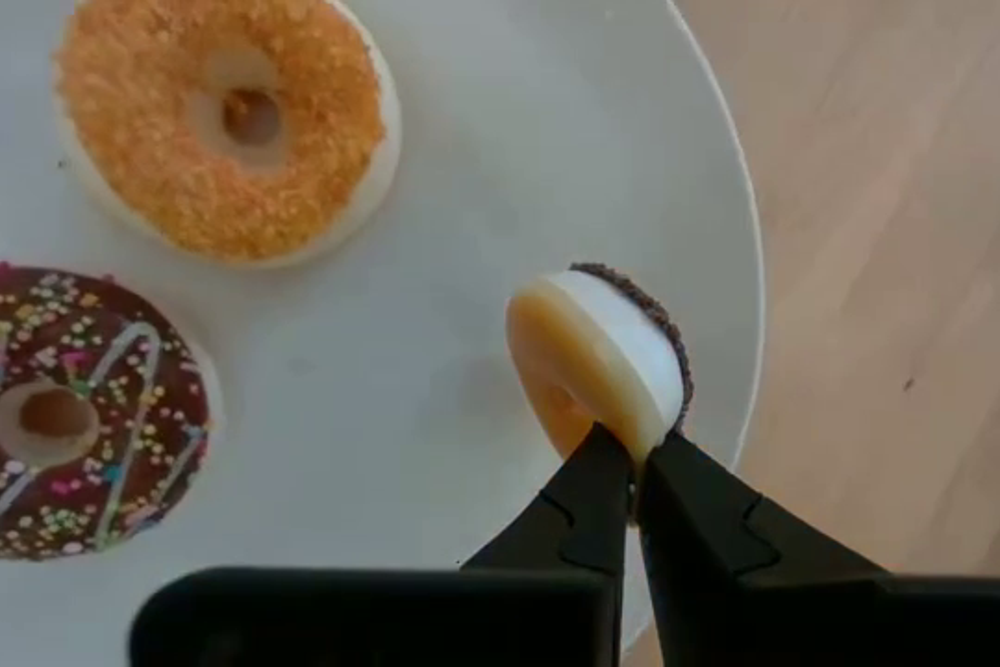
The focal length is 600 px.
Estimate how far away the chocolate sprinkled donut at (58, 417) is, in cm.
8.1
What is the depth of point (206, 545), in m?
0.114
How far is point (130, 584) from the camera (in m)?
0.109
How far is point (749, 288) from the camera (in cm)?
14.4
